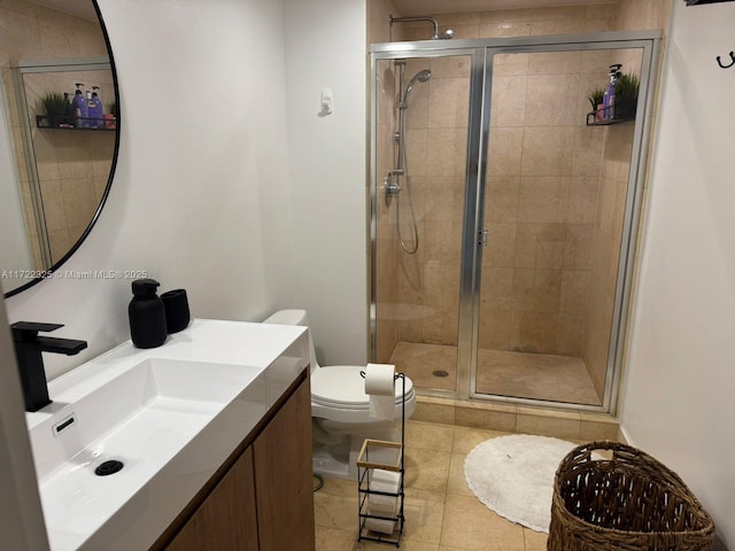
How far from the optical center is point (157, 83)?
1.73 meters

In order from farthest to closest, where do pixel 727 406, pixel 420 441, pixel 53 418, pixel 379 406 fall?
pixel 420 441 → pixel 379 406 → pixel 727 406 → pixel 53 418

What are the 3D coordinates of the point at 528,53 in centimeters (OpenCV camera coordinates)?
(83, -114, 264)

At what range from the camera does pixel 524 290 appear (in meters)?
3.20

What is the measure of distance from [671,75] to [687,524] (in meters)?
1.83

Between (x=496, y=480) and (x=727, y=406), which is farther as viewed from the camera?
(x=496, y=480)

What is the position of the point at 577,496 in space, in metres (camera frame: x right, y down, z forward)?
(0.76, 0.80, 1.88)

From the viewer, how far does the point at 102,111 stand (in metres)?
1.49

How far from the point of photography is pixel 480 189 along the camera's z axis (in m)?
2.80

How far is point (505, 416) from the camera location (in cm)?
292

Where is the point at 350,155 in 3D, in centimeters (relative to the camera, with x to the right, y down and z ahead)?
(-9, -63, 273)

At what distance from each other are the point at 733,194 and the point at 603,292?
4.37 feet

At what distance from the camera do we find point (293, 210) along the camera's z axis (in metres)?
2.86

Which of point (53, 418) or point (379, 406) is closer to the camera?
point (53, 418)

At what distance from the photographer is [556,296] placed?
319cm

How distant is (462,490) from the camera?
244cm

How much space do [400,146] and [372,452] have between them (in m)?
1.72

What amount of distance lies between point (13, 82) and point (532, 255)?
8.72 feet

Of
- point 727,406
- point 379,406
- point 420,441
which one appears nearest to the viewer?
point 727,406

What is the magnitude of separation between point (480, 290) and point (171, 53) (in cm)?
197

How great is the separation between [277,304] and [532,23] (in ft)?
8.05

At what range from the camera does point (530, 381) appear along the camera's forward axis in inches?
123

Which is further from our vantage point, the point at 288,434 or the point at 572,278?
the point at 572,278
